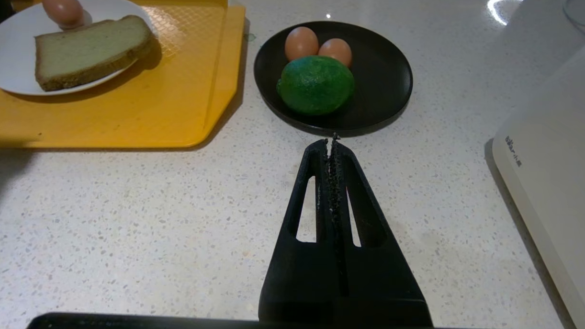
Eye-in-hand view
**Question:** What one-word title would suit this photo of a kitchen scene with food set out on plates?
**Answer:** Breakfast

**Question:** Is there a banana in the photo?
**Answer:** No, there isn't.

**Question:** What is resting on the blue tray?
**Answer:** The tray is actually yellow-orange, and a white plate of food is resting on it.

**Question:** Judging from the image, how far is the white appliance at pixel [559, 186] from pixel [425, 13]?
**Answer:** 36.1 cm.

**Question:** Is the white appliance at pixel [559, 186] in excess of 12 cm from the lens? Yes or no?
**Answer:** Yes.

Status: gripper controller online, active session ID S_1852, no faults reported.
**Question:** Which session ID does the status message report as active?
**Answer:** The active session ID is S_1852.

